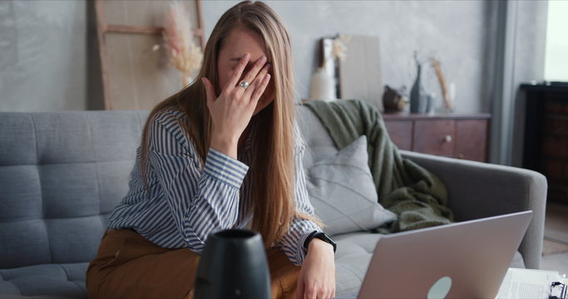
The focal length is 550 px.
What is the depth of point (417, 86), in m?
3.701
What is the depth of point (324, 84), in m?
3.393
